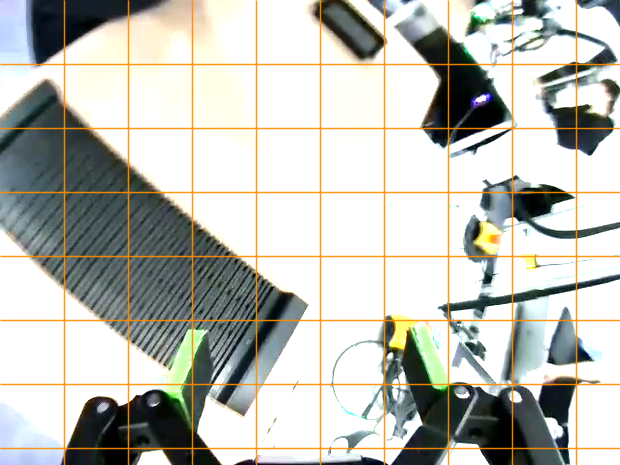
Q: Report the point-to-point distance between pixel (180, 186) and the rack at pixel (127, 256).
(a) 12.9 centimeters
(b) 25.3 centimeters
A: a
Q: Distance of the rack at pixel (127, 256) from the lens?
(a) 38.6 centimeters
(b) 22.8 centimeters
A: a
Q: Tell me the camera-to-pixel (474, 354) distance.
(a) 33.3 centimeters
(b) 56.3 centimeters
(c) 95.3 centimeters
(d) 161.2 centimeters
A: c
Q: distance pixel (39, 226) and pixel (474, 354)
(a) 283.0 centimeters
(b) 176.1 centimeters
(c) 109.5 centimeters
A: c
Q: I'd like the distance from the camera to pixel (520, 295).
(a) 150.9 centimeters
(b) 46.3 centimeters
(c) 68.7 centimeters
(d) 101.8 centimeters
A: c
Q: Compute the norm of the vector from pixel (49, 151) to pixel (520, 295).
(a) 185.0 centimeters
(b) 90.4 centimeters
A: b
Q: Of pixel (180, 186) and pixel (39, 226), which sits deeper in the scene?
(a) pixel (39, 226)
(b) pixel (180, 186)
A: b
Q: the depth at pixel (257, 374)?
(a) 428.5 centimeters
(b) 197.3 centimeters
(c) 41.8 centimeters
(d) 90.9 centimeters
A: c
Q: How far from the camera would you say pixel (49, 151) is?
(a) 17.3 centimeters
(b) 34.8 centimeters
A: b
